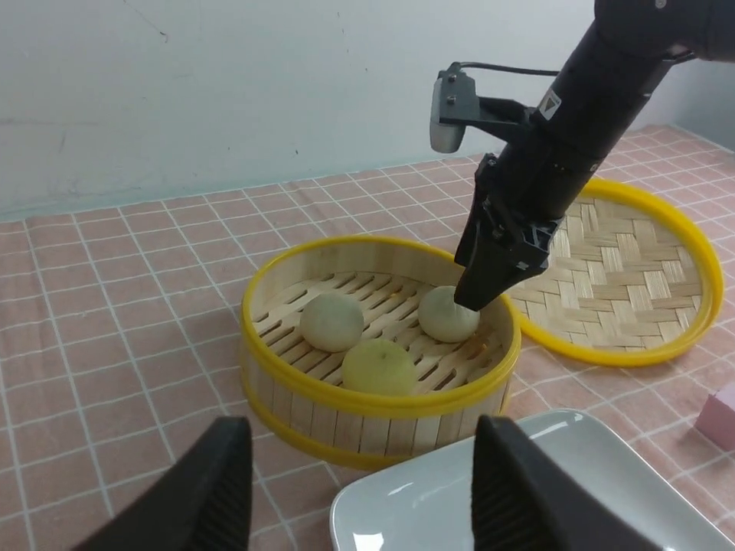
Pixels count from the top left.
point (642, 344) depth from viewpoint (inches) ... 25.2
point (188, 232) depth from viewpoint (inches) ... 28.9
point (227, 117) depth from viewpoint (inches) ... 31.2
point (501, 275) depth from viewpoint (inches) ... 19.0
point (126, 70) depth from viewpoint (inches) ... 28.0
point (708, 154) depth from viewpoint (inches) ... 42.6
